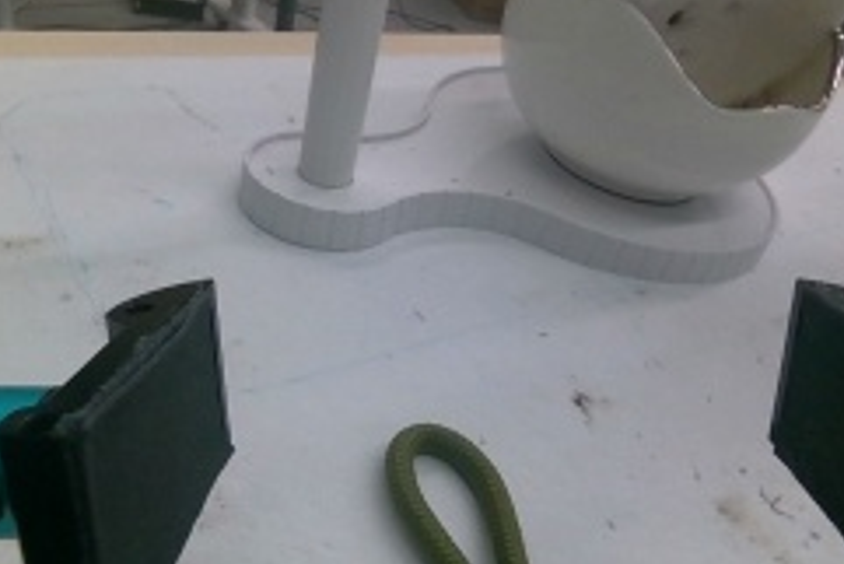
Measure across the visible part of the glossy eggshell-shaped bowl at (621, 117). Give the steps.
Actual size: about 12.2 cm
Edges: (505, 8), (792, 147)
Size in pixels = sqrt((792 - 505)^2 + (147 - 8)^2) = 319 px
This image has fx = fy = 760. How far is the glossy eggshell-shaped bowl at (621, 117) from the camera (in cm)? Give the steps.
Distance from the camera = focal length * actual size / size in pixels = 760 * 12.2 / 319 = 29.1 cm
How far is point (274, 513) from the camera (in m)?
0.170
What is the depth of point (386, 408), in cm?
20.5
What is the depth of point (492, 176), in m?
0.300
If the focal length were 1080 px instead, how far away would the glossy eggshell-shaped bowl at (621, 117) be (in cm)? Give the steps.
Distance from the camera = focal length * actual size / size in pixels = 1080 * 12.2 / 319 = 41.3 cm
